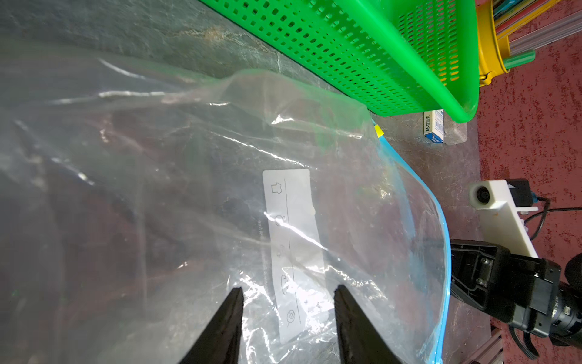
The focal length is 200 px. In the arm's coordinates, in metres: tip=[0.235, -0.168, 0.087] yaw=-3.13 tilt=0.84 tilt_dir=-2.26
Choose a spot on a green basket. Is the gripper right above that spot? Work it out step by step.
Green basket: at (403, 62)
Going straight down, the gripper lands at: (230, 262)
Offset right in the picture ≈ 0.089 m
Offset up in the picture ≈ 0.136 m
Picture right, in the arm's axes = (cos(yaw), sin(yaw)) = (cos(-3.13), sin(-3.13)) = (-1.000, -0.012)
Picture up, in the arm's axes = (-sin(yaw), cos(yaw)) = (0.012, -1.000)
Move = offset right × picture right + offset up × picture up = 0.089 × (-1.000, -0.012) + 0.136 × (0.012, -1.000) = (-0.087, -0.137) m
Target = tip + move = (0.235, -0.168) + (-0.087, -0.137) = (0.148, -0.305) m
Distance to move = √((-0.087)² + (-0.137)²) = 0.162 m
Lined up (within 0.02 m)? 0.162 ≥ 0.02, so no
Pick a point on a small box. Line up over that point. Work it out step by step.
Small box: at (433, 120)
Going straight down, the gripper lands at: (230, 262)
Offset right in the picture ≈ 0.361 m
Offset up in the picture ≈ 0.187 m
Picture right, in the arm's axes = (cos(yaw), sin(yaw)) = (cos(-3.13), sin(-3.13)) = (-1.000, -0.012)
Picture up, in the arm's axes = (-sin(yaw), cos(yaw)) = (0.012, -1.000)
Move = offset right × picture right + offset up × picture up = 0.361 × (-1.000, -0.012) + 0.187 × (0.012, -1.000) = (-0.359, -0.191) m
Target = tip + move = (0.235, -0.168) + (-0.359, -0.191) = (-0.124, -0.359) m
Distance to move = √((-0.359)² + (-0.191)²) = 0.407 m
Already lined up (within 0.02 m)? 0.407 ≥ 0.02, so no
